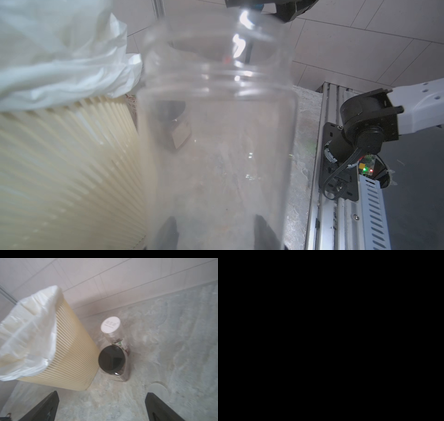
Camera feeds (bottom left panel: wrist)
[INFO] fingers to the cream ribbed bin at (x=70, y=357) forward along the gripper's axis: 16.1 centimetres
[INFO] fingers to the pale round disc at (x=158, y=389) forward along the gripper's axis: 13.4 centimetres
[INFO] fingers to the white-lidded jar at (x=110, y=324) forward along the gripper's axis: 21.0 centimetres
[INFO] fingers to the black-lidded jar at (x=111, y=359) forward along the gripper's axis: 17.2 centimetres
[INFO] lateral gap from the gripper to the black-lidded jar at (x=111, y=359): 2.8 centimetres to the right
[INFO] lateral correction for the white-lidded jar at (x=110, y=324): right
